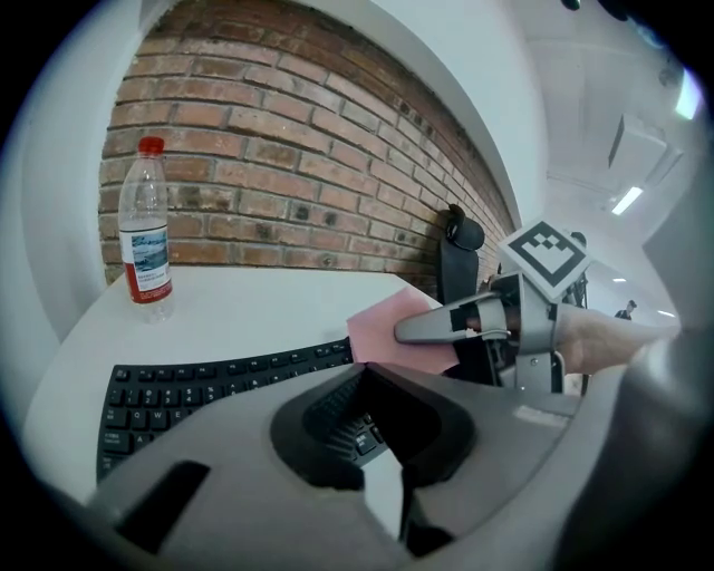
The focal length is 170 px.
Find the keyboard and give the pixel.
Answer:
[202, 385]

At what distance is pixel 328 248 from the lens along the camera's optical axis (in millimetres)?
471

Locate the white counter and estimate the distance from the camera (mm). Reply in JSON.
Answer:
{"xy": [258, 307], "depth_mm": 254}

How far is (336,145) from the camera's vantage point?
1.145 ft

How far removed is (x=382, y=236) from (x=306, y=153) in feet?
1.115

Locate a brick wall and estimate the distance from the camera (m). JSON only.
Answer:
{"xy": [280, 168], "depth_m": 0.313}

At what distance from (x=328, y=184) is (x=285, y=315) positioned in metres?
0.333

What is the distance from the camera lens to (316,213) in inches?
16.00

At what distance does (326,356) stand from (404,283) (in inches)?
18.23

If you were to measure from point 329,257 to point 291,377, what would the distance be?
0.386m

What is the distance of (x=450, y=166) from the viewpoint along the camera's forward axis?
58.7 cm

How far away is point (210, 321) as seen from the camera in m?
0.188

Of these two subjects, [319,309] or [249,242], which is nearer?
[319,309]

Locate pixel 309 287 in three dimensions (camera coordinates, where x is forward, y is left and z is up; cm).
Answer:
(37.0, 11.7, -0.8)

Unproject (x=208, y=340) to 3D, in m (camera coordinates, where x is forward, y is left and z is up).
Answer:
(0.162, 0.192, -0.072)

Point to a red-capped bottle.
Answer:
[146, 229]

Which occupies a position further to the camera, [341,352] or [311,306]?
[311,306]

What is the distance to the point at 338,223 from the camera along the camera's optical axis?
453mm

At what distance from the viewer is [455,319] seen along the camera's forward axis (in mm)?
129

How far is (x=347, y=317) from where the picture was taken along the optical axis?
30.7 centimetres

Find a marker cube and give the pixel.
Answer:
(546, 255)

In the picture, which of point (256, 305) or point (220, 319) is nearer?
point (220, 319)

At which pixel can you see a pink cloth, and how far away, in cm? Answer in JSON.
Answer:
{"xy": [385, 325], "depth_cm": 18.8}
